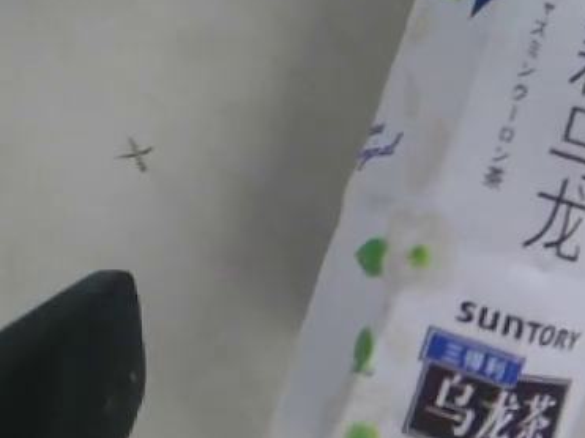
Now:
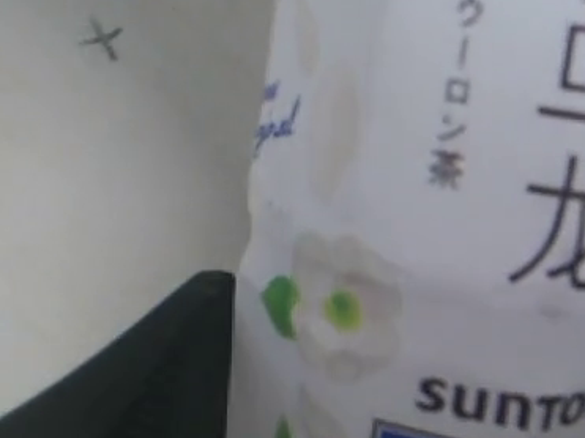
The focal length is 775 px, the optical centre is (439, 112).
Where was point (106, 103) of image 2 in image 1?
[135, 203]
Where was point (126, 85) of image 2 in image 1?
[153, 191]
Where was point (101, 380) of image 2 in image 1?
on the gripper
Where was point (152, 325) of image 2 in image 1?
on the gripper
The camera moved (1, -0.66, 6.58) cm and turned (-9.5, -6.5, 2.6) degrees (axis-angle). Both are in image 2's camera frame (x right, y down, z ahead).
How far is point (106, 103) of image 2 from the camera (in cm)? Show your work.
Match in image 1: (135, 203)
Lens distortion: small
With the camera's turn undone = (135, 203) rotated by (9.5, 6.5, -2.6) degrees = (236, 84)
Shift in x = 236 - 106 = 130 px
Pixels from centre = 236 - 439 = -203 px
Depth = (focal length * move right - pixels from centre * move ahead) / shift = (775 * 1 - (-203) * 6.58) / 130 = (775 - (-1335.74)) / 130 = 2110.74 / 130 = 16.2 cm
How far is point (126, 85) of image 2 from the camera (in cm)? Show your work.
Match in image 1: (153, 191)
Lens distortion: small
With the camera's turn undone = (153, 191) rotated by (9.5, 6.5, -2.6) degrees = (251, 72)
Shift in x = 251 - 126 = 125 px
Pixels from centre = 251 - 439 = -188 px
Depth = (focal length * move right - pixels from centre * move ahead) / shift = (775 * 1 - (-188) * 6.58) / 125 = (775 - (-1237.04)) / 125 = 2012.04 / 125 = 16.1 cm
